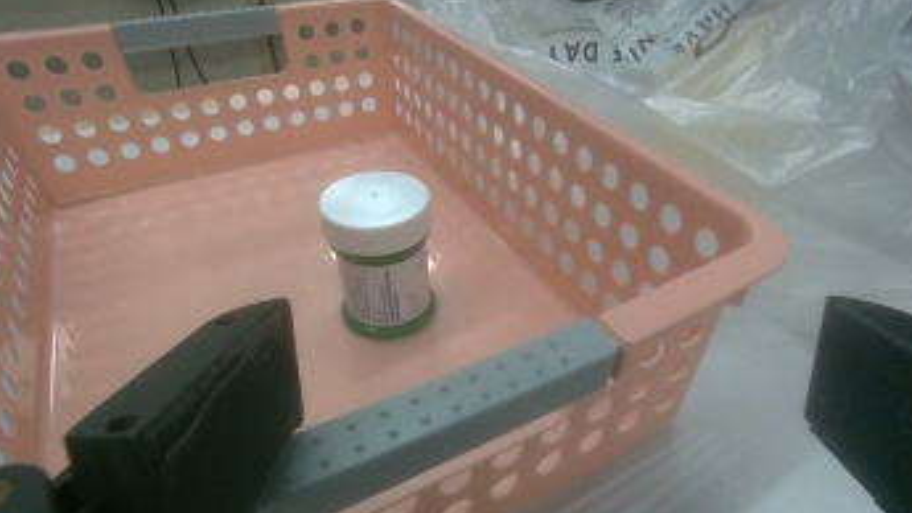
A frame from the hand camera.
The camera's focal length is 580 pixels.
Getting the basket at <128, 197> to the small white bottle means moving it which way on screen, right or left?
Right
The basket at <128, 197> is the goal; which way does the small white bottle move relative to the camera: farther or closer?
Farther
Is the small white bottle wider than 50 millimetres in width? Write 1 for yes and 0 for no.
0
